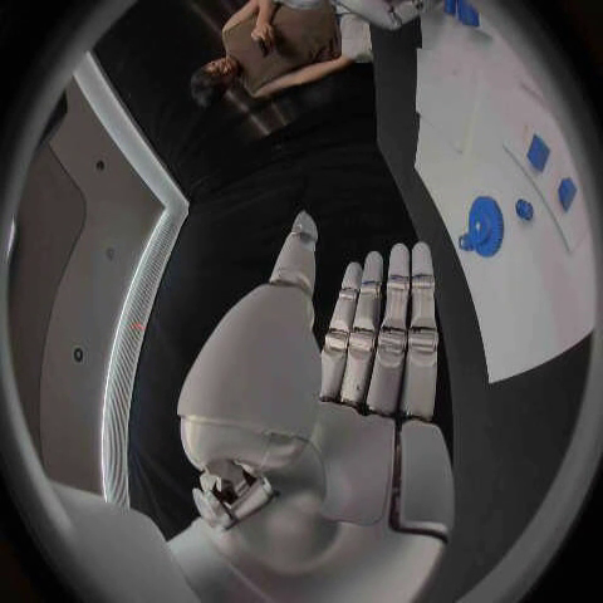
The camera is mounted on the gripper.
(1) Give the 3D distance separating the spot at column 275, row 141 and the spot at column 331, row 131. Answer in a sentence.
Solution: Measured point to point, the spot at column 275, row 141 and the spot at column 331, row 131 are 0.423 m apart.
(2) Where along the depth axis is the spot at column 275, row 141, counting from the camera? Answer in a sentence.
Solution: From the lens, the spot at column 275, row 141 is about 1.088 m away.
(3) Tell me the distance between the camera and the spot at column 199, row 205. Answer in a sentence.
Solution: The distance between the camera and the spot at column 199, row 205 comes out to 1.438 m.
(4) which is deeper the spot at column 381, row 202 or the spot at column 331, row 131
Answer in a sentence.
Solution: Comparing the spot at column 381, row 202 with the spot at column 331, row 131, the object at greater depth is the spot at column 331, row 131.
